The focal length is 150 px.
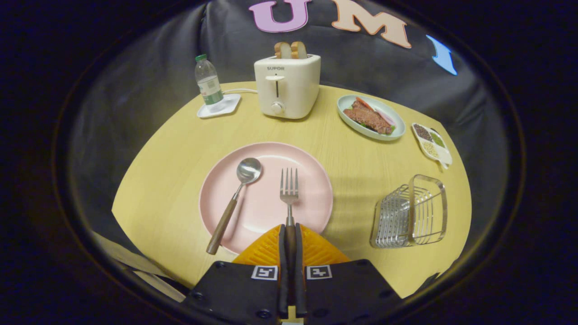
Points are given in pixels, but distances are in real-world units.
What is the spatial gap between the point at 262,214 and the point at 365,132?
0.958ft

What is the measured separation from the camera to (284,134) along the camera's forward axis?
0.329 metres

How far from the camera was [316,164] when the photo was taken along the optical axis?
0.244m

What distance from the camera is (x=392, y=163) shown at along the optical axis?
10.95 inches

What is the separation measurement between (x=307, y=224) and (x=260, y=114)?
0.337 m

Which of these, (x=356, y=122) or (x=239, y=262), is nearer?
(x=239, y=262)

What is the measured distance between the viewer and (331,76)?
1.766 ft

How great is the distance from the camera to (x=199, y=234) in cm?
19.7

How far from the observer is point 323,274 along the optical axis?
57mm

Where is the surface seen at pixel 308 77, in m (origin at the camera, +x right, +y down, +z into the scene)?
(0.035, -0.221, 0.257)

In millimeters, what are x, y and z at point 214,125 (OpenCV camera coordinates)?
(-218, -137, 358)

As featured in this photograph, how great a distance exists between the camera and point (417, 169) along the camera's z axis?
26.5 centimetres

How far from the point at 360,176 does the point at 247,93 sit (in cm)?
49.7

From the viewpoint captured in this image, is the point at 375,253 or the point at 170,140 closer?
the point at 375,253

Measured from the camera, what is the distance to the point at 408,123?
1.224 feet

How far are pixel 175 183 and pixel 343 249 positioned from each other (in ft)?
1.181

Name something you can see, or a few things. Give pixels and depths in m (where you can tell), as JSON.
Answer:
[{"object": "toaster", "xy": [287, 85], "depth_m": 0.263}, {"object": "wire cutlery holder", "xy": [411, 212]}, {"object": "spoon", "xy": [235, 203], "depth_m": 0.201}, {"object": "fork", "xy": [289, 194]}, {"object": "plate", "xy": [266, 180], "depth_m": 0.252}]

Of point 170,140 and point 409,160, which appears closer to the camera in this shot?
point 409,160
